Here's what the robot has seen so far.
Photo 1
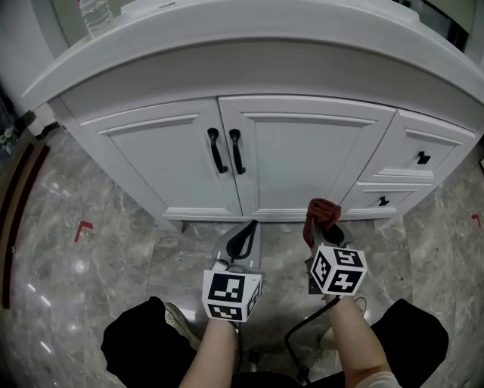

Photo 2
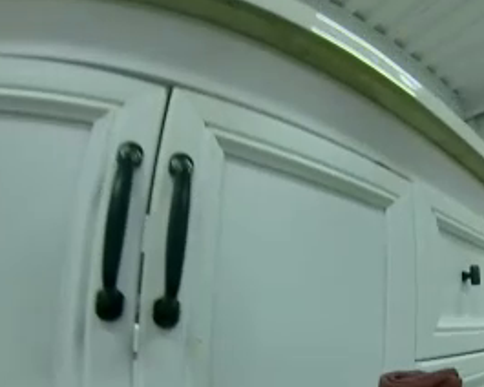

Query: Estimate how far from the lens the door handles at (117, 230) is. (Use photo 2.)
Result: 15.8 centimetres
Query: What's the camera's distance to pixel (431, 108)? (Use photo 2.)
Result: 35.0 centimetres
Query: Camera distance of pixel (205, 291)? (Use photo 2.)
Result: 18.4 centimetres
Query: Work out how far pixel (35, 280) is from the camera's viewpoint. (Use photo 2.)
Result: 15.2 centimetres
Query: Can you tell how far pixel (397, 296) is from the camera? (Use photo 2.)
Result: 25.3 centimetres
